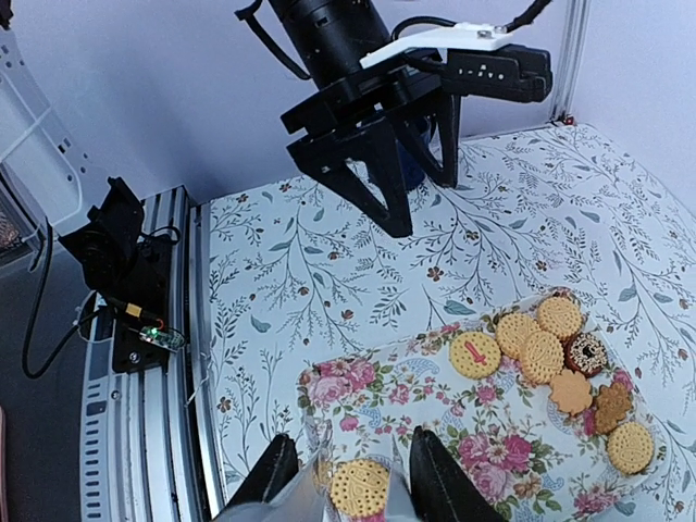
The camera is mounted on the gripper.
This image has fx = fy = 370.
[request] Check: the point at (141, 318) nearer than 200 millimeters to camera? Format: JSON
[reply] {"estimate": false}
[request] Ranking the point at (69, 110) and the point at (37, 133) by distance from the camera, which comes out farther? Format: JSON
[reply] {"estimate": "point at (69, 110)"}
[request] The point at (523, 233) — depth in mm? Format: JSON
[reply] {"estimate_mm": 418}
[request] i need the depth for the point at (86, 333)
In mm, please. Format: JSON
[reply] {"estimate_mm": 375}
